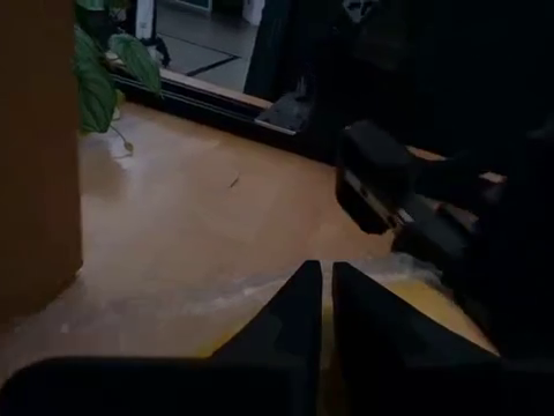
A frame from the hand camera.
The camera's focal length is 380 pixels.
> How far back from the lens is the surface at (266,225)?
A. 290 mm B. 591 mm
A. 290 mm
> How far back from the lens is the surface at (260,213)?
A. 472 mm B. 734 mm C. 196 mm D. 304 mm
D. 304 mm
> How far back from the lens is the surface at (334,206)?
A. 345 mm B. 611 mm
A. 345 mm
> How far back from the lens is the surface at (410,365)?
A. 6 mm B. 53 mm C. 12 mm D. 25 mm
B. 53 mm
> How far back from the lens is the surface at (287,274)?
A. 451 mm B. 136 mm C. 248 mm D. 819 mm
C. 248 mm
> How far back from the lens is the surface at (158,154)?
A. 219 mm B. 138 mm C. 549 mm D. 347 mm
D. 347 mm
